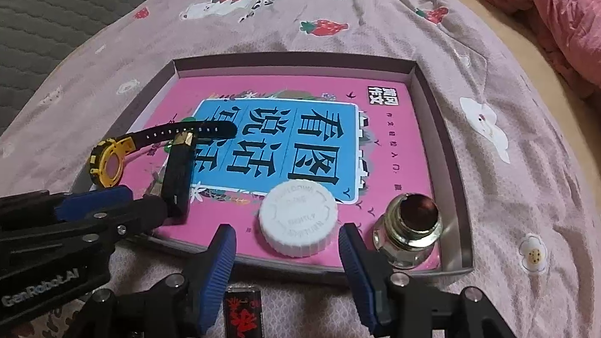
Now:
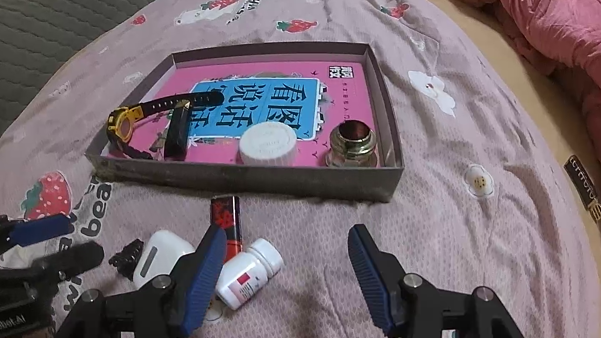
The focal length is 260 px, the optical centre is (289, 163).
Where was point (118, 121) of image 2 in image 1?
[103, 160]
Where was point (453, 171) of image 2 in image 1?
[508, 239]
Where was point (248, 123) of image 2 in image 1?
[269, 170]
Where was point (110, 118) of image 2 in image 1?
[93, 157]
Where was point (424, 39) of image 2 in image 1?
[469, 53]
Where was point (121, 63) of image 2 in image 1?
[117, 66]
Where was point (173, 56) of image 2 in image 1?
[174, 63]
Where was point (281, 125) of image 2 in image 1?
[316, 187]
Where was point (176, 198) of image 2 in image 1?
hidden
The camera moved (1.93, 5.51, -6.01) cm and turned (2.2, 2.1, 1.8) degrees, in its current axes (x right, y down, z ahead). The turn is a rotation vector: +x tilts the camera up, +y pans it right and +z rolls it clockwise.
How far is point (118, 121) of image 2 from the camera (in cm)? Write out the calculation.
In image 1: (103, 160)
Lens distortion: too large to triangulate
Depth ≈ 23.3 cm
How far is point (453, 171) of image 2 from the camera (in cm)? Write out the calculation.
In image 1: (508, 239)
Lens distortion: too large to triangulate
Depth ≈ 21.2 cm
